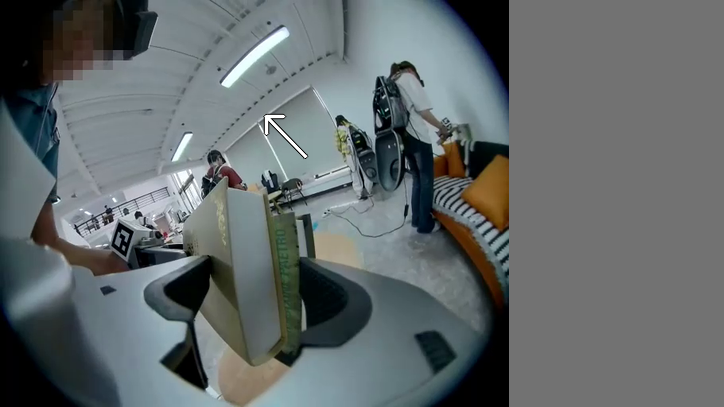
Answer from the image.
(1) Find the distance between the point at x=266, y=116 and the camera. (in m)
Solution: 2.95
